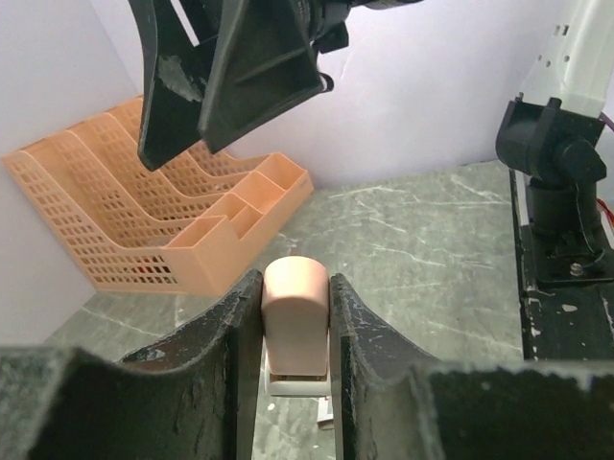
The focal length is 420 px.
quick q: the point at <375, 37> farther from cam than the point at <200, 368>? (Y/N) Y
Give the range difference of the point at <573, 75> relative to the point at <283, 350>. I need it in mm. 221
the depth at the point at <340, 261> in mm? 573
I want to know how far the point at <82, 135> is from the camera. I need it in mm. 755
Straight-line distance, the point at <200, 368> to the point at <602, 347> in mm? 369
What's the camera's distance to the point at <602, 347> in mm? 325
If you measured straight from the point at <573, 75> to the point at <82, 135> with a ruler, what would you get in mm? 756
